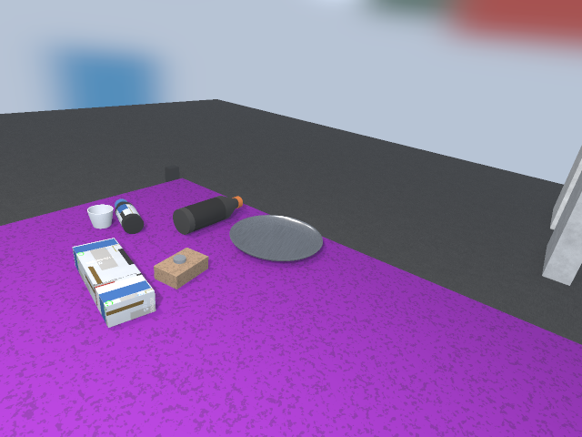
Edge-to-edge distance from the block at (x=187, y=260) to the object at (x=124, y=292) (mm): 32
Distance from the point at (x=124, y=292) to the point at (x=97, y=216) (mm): 302
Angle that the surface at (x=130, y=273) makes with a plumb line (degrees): 90
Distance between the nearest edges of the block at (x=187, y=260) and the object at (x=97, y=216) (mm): 216
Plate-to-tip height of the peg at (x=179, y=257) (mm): 6
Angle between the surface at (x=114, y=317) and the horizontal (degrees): 90
